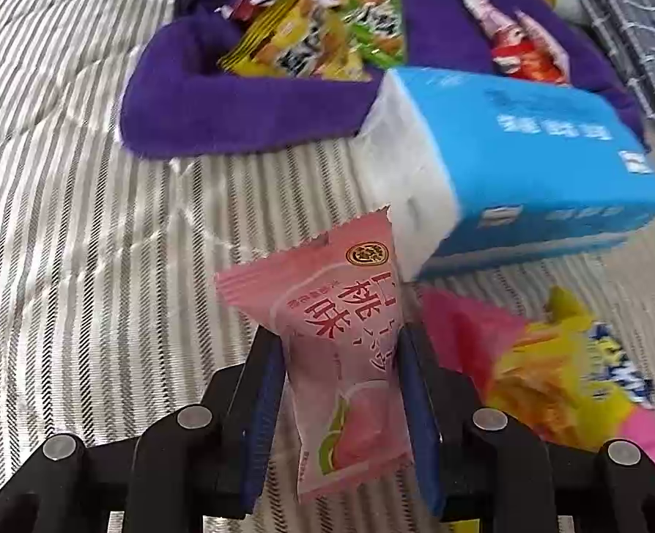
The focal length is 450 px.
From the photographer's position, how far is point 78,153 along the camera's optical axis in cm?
19.9

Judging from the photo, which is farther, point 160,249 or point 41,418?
point 160,249

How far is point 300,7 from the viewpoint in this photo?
0.192 metres

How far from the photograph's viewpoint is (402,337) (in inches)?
4.43

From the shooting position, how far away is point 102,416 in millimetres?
145

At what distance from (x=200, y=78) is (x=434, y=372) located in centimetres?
16.4

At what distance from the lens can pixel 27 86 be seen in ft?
0.703

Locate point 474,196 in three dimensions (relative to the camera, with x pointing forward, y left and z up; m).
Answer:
(0.158, -0.054, 0.025)

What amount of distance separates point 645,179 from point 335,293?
7.61 inches

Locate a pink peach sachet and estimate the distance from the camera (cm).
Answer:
(343, 364), 11.8 cm

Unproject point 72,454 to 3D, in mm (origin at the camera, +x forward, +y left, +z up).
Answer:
(67, 46, -35)

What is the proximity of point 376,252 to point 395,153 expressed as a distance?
9.1cm

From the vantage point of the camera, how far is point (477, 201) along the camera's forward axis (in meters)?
0.158

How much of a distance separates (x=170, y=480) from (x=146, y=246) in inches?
5.44

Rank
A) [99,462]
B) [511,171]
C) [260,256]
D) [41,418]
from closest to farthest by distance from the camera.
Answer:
[99,462] < [41,418] < [511,171] < [260,256]

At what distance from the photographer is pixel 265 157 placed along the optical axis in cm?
22.2

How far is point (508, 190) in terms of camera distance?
164mm

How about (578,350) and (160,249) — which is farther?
(160,249)
